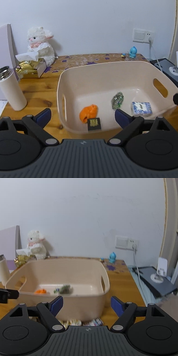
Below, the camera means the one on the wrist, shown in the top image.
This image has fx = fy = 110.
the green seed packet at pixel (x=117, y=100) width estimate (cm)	3.4
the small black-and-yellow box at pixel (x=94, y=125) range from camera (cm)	25.1
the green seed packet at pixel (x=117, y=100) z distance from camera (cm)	30.8
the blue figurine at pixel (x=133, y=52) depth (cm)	59.4
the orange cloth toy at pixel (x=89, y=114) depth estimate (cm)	28.8
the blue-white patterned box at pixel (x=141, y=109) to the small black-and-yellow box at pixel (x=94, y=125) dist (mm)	151
